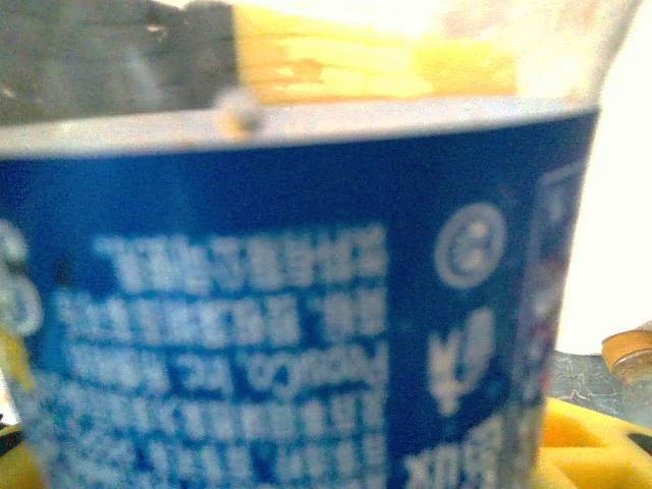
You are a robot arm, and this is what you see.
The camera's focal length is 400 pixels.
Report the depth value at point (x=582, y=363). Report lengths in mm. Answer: 342
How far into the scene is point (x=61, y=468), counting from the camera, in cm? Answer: 5.8
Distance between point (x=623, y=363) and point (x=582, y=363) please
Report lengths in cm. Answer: 5.2
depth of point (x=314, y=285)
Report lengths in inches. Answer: 1.7
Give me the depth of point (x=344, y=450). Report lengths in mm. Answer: 47
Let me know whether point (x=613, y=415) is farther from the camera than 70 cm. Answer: No
